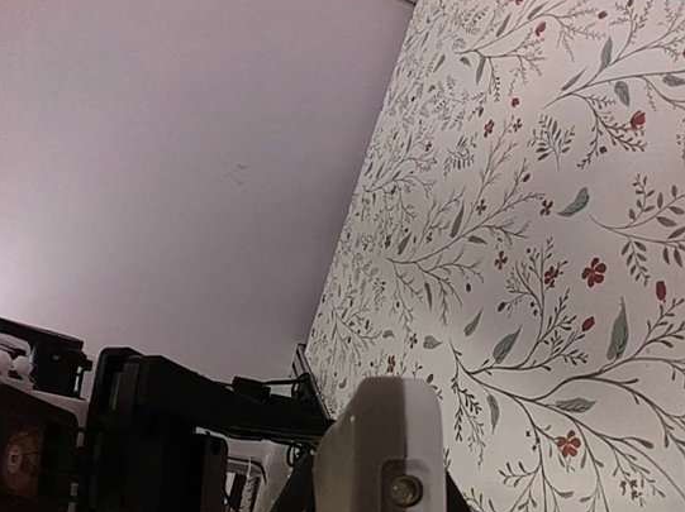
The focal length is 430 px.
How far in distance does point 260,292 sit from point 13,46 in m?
0.699

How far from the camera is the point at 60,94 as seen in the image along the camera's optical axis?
0.642 meters

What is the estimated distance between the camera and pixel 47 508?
3.41 inches

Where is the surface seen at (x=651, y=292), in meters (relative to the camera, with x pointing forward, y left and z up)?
(0.172, -0.149, -0.018)

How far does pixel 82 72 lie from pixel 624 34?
812 mm

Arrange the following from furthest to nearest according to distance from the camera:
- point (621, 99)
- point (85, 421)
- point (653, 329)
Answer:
1. point (621, 99)
2. point (653, 329)
3. point (85, 421)

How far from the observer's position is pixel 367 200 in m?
0.663

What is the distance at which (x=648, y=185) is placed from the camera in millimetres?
186

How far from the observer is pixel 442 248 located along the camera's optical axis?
39.6 cm

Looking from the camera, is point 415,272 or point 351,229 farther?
point 351,229

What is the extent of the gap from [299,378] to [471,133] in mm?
508

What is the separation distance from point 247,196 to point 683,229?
2.268 feet

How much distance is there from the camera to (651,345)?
164mm

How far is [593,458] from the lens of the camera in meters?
0.176

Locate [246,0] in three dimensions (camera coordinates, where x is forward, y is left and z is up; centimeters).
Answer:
(69.9, 18.5, 47.5)

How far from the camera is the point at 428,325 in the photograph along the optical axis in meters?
0.381

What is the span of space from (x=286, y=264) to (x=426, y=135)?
15.34 inches

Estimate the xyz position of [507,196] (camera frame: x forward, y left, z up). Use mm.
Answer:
(316, -127, 46)

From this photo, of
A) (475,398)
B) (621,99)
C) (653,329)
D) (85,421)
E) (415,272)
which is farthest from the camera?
(415,272)

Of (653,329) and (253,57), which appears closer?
(653,329)

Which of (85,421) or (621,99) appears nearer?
(85,421)

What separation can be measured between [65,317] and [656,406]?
2.861 feet

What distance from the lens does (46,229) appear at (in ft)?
2.218
